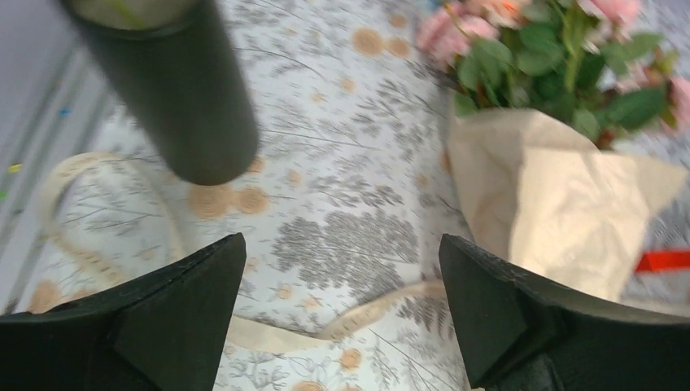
For someone facing the lens head-on, which arm, right or left, could reach the black vase at pixel (168, 61) without crossing their body?
right
Plotting raw top-origin pixel (x, y) centers on a standard y-up chart, which point sits nearer the chart's top, the cream ribbon at pixel (255, 336) or the black vase at pixel (168, 61)?
the cream ribbon
